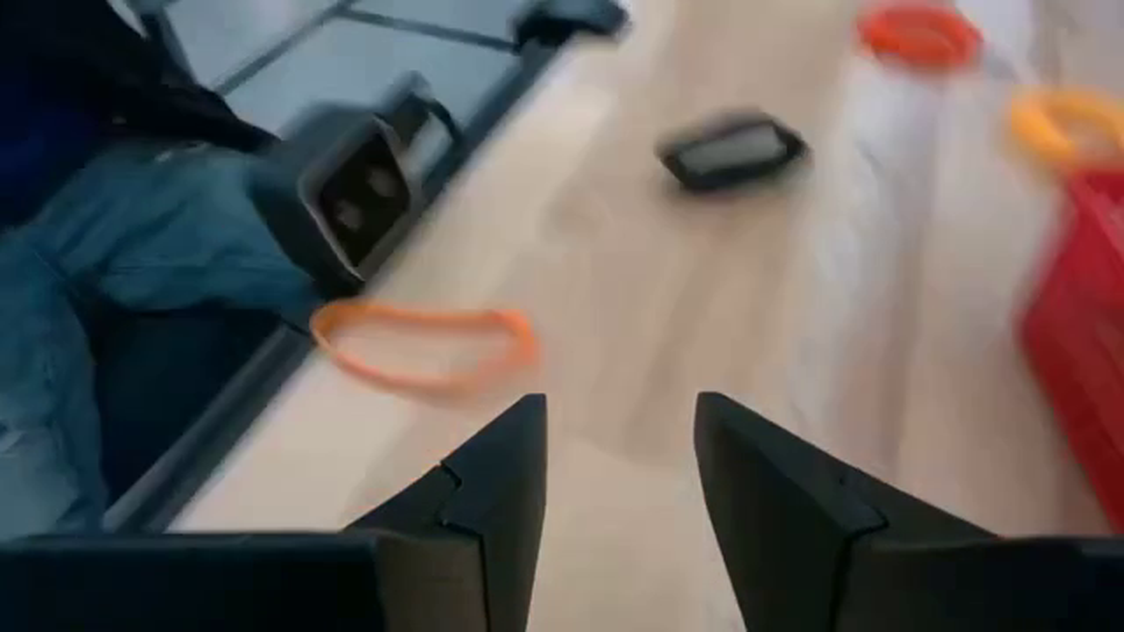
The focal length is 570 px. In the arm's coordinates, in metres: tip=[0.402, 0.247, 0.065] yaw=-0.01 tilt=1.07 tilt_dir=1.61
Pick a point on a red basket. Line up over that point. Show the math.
Red basket: at (1075, 315)
Going straight down, the gripper lands at: (624, 528)
Offset right in the image ≈ 0.121 m
Offset up in the image ≈ 0.040 m
Image right, in the arm's axes = (cos(yaw), sin(yaw)) = (cos(-0.01), sin(-0.01)) = (1.000, -0.010)
Image up, in the arm's axes = (-sin(yaw), cos(yaw)) = (0.010, 1.000)
Move = offset right × image right + offset up × image up = 0.121 × (1.000, -0.010) + 0.040 × (0.010, 1.000) = (0.121, 0.039) m
New position = tip + move = (0.402, 0.247) + (0.121, 0.039) = (0.523, 0.286) m
Distance to move = √(0.121² + 0.039²) = 0.127 m
Lined up already (within 0.02 m)? 0.127 ≥ 0.02, so no
